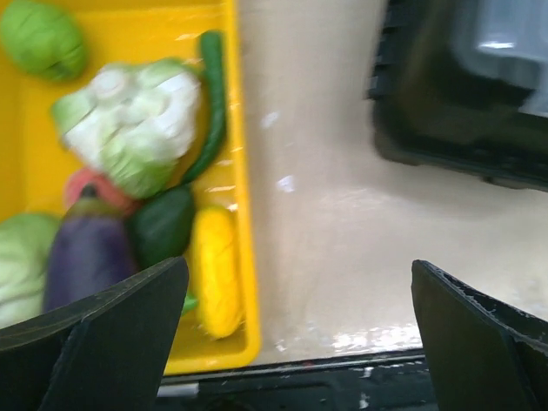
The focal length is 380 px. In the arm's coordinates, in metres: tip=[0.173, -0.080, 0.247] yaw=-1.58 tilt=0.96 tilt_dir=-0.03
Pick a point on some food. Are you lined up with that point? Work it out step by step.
Food: at (1, 266)
Spot straight below the gripper: (301, 254)
Gap right in the image ≈ -0.221 m
Gap up in the image ≈ -0.009 m
Image right, in the arm's axes = (cos(yaw), sin(yaw)) = (cos(-1.58), sin(-1.58)) = (-0.009, -1.000)
Image up, in the arm's axes = (-sin(yaw), cos(yaw)) = (1.000, -0.009)
Move = gap right * image right + gap up * image up = -0.221 * (-0.009, -1.000) + (-0.009) * (1.000, -0.009) = (-0.007, 0.221) m
Goal = tip + move = (0.173, -0.080) + (-0.007, 0.221) = (0.166, 0.141) m
Length of the move = sqrt((-0.007)^2 + 0.221^2) = 0.221 m
Lined up (within 0.02 m)? 0.221 >= 0.02, so no
